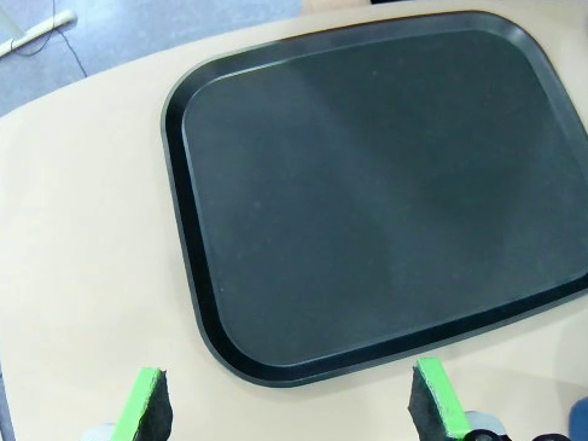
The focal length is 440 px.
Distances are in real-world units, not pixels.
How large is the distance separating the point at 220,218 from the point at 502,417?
256mm

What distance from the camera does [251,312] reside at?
299 millimetres

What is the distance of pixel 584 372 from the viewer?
0.275 meters

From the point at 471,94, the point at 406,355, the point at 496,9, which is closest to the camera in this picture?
the point at 406,355

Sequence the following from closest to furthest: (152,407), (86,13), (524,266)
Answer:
1. (152,407)
2. (524,266)
3. (86,13)

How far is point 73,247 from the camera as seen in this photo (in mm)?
324

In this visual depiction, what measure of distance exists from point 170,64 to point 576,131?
0.362 meters

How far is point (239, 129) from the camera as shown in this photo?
13.35 inches

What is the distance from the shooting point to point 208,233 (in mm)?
317

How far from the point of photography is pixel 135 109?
0.356 m

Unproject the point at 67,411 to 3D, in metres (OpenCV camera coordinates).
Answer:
(-0.178, 0.146, 0.287)

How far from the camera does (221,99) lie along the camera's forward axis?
348mm

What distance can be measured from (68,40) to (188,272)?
1677mm

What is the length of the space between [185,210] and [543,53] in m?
0.344

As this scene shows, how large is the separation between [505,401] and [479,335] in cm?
5.8

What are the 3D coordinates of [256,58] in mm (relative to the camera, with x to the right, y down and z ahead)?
(-31, -138, 354)

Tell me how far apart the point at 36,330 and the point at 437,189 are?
13.27 inches

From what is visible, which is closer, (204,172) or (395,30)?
(204,172)

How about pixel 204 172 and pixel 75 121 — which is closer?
pixel 204 172

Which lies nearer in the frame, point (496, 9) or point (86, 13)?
point (496, 9)

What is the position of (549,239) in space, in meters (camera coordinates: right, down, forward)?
(0.200, 0.012, 0.303)

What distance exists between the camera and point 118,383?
29.2 centimetres

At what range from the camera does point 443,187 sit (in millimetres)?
318
